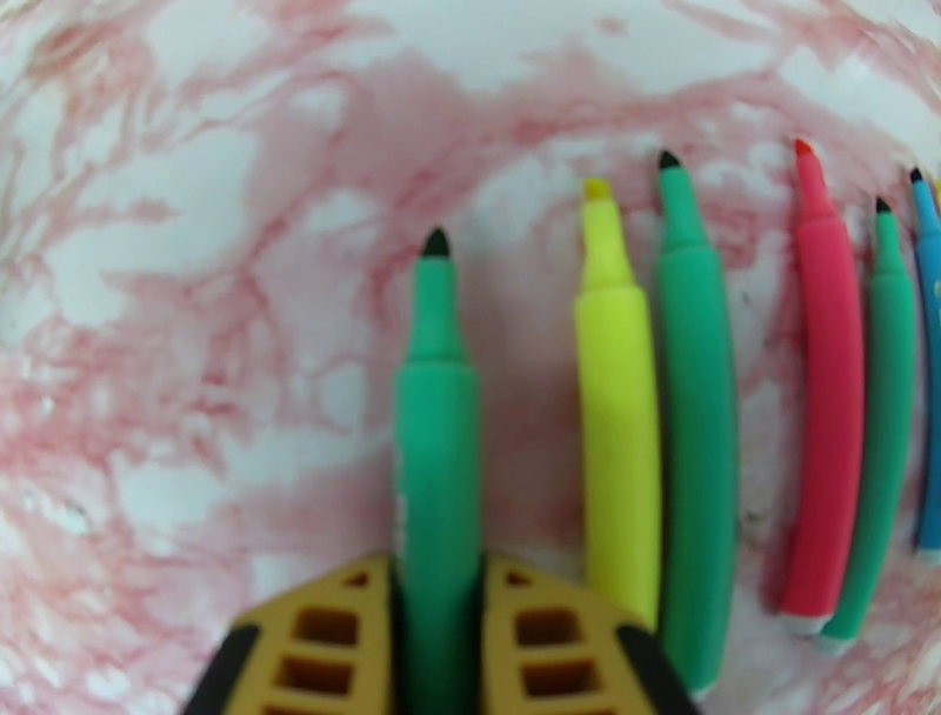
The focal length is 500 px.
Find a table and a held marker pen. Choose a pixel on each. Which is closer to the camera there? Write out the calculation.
Table: pixel (177, 293), depth ≈ 11.2 cm
Held marker pen: pixel (436, 376), depth ≈ 8.0 cm
Compare the depths: 8.0 < 11.2
Answer: held marker pen
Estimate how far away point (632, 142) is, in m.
0.106
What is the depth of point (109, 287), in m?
0.116
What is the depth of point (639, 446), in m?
0.083
